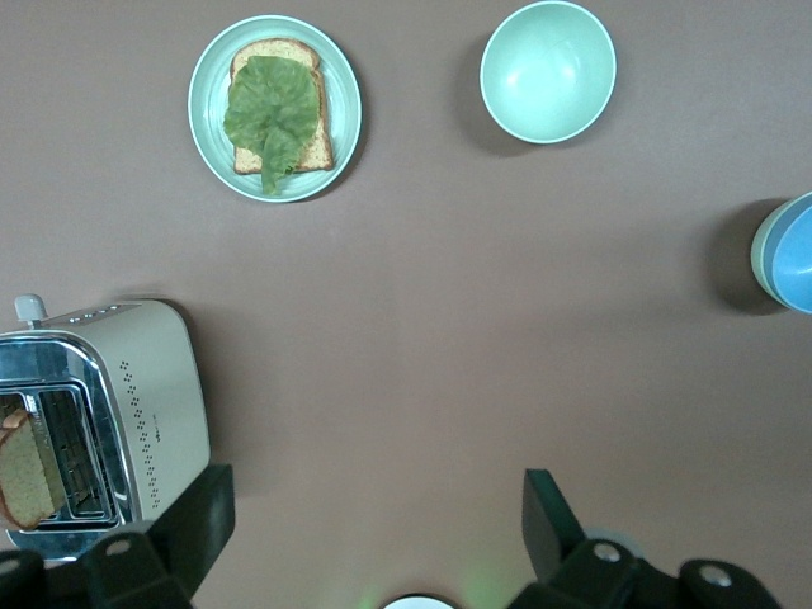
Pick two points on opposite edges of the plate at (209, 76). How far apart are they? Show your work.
Real size ≈ 19.9 cm
Edge pixels: (188, 109), (360, 109)
Size in the image = 360 − 188 = 172 px
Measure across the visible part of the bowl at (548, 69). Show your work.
Real size ≈ 13.5 cm
Edge pixels: (480, 71), (615, 71)
Size in the image = 615 − 480 = 135 px
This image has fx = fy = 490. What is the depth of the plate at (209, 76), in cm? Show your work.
Depth = focal length × real size ÷ size in the image = 490 × 19.9 ÷ 172 = 56.7 cm
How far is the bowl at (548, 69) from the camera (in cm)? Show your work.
Depth = focal length × real size ÷ size in the image = 490 × 13.5 ÷ 135 = 49.0 cm
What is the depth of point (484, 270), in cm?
59.2
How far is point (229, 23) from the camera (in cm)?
55.3
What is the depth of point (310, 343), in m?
0.628
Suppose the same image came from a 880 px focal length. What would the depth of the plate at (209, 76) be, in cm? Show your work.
Depth = focal length × real size ÷ size in the image = 880 × 19.9 ÷ 172 = 101.8 cm
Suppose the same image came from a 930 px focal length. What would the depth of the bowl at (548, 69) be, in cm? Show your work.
Depth = focal length × real size ÷ size in the image = 930 × 13.5 ÷ 135 = 93.0 cm
